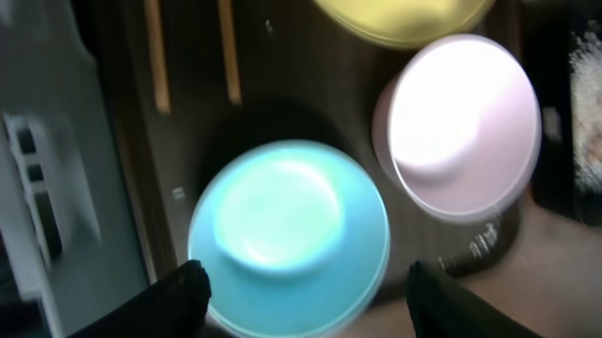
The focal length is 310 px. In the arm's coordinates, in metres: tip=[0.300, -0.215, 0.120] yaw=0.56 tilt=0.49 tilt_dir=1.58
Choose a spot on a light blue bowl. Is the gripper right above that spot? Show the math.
Light blue bowl: at (289, 234)
Spot straight below the gripper: (254, 210)
Error right in the picture ≈ 0.025 m
Error up in the picture ≈ -0.019 m
Picture right, in the arm's axes = (cos(yaw), sin(yaw)) = (cos(0.56), sin(0.56)) = (0.847, 0.531)
Picture up, in the arm's axes = (-sin(yaw), cos(yaw)) = (-0.531, 0.847)
Move = error right * picture right + error up * picture up = 0.025 * (0.847, 0.531) + (-0.019) * (-0.531, 0.847) = (0.031, -0.003) m
Target = tip + move = (0.300, -0.215) + (0.031, -0.003) = (0.331, -0.218) m
Length of the move = sqrt(0.031^2 + (-0.003)^2) = 0.031 m
Lined up (within 0.02 m)? 0.031 >= 0.02, so no
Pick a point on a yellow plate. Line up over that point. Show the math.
Yellow plate: at (398, 23)
Spot straight below the gripper: (254, 210)
Error right in the picture ≈ 0.104 m
Error up in the picture ≈ 0.138 m
Picture right, in the arm's axes = (cos(yaw), sin(yaw)) = (cos(0.56), sin(0.56)) = (0.847, 0.531)
Picture up, in the arm's axes = (-sin(yaw), cos(yaw)) = (-0.531, 0.847)
Move = error right * picture right + error up * picture up = 0.104 * (0.847, 0.531) + 0.138 * (-0.531, 0.847) = (0.015, 0.172) m
Target = tip + move = (0.300, -0.215) + (0.015, 0.172) = (0.315, -0.043) m
Length of the move = sqrt(0.015^2 + 0.172^2) = 0.173 m
Lined up to begin with (within 0.02 m)? 0.173 >= 0.02, so no
